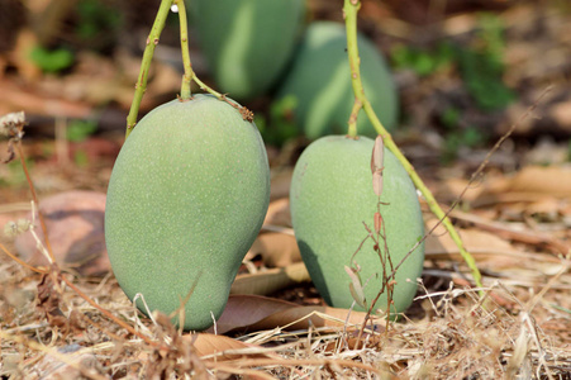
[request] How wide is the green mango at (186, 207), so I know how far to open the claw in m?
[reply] around 0.078 metres
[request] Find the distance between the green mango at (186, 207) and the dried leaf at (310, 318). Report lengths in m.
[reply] around 0.104 metres
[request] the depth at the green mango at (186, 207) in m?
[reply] around 0.480 metres
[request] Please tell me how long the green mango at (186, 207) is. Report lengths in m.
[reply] around 0.110 metres
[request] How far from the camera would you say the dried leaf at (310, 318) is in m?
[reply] around 0.536 metres
